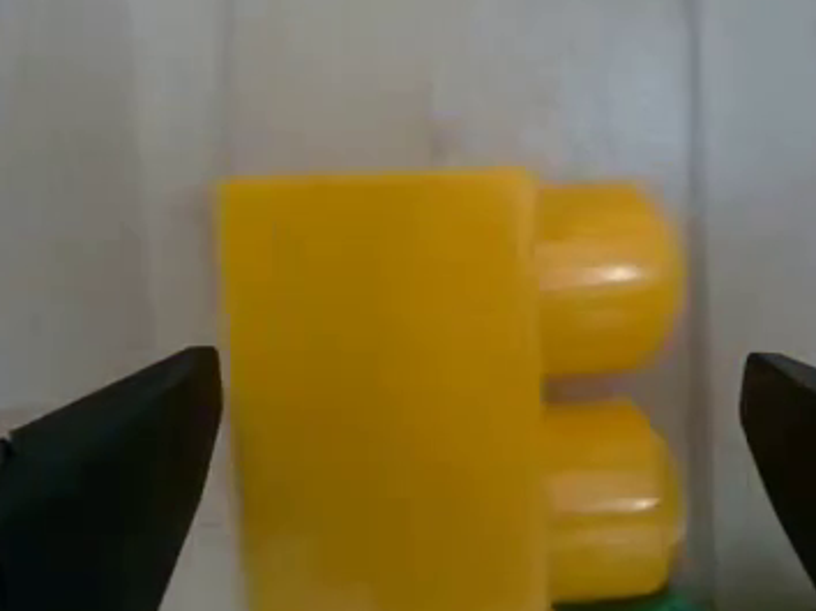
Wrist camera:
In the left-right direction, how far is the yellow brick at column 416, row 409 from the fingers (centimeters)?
left 1.0 cm
